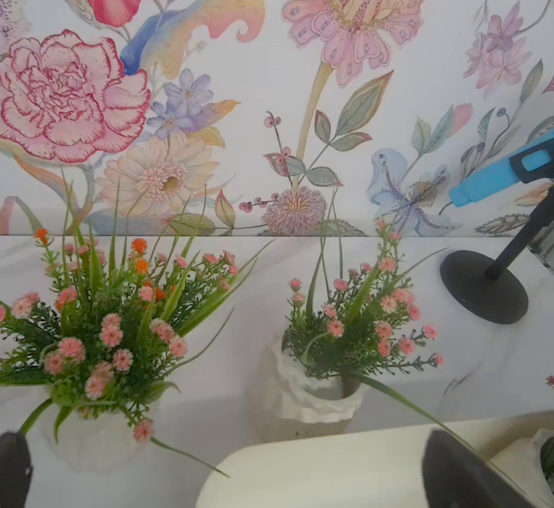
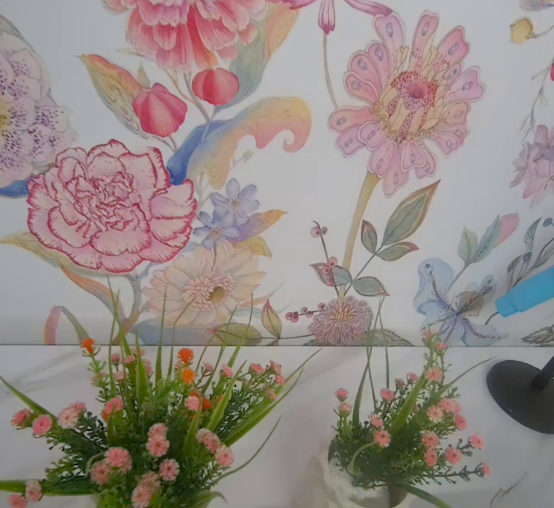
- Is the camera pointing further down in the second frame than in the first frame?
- no
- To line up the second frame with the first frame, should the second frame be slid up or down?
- up
